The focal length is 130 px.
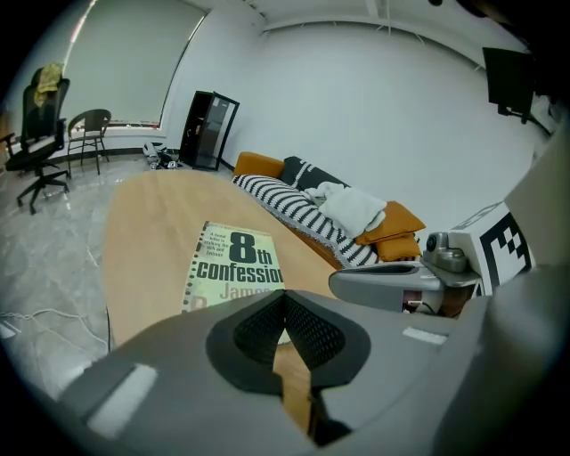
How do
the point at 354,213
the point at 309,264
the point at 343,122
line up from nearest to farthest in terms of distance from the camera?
1. the point at 309,264
2. the point at 354,213
3. the point at 343,122

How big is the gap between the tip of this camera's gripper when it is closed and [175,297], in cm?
20.0

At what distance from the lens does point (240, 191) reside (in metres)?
0.567

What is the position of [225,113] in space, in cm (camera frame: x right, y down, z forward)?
(-76.4, -144.8, 136.9)

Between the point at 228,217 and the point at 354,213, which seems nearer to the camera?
the point at 228,217

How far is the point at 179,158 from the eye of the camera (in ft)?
5.175

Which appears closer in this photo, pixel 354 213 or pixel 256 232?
pixel 256 232

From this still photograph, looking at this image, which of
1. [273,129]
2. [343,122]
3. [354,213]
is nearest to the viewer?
[354,213]

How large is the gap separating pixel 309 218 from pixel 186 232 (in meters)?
0.683

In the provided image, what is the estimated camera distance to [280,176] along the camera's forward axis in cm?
142.5

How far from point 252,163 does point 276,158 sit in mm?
617

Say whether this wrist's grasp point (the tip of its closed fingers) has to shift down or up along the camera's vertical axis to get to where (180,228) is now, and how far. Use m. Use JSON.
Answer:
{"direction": "up", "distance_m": 0.044}

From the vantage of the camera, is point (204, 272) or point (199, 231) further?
point (199, 231)

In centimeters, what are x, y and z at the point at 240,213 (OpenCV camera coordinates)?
(-14.9, -3.8, 43.5)

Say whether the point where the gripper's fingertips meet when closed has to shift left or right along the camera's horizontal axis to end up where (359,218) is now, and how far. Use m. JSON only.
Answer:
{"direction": "right", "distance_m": 0.424}

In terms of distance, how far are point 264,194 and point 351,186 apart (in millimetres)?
827

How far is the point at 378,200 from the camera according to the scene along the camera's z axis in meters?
0.697

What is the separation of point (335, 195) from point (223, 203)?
0.760m

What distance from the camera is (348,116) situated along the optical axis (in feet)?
3.355

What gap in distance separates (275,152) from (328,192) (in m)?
0.936

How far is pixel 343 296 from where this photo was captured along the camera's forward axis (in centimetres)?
11.8

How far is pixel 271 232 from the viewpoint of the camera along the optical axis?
0.424 metres

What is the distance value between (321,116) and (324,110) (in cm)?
6.7

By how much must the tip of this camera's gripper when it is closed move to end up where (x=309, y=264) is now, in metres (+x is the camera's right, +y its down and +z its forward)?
(0.064, 0.062, 0.270)

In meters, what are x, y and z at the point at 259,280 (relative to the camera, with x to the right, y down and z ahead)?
(-0.045, 0.100, 0.231)

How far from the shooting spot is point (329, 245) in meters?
0.727

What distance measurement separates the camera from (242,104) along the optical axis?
1.690m
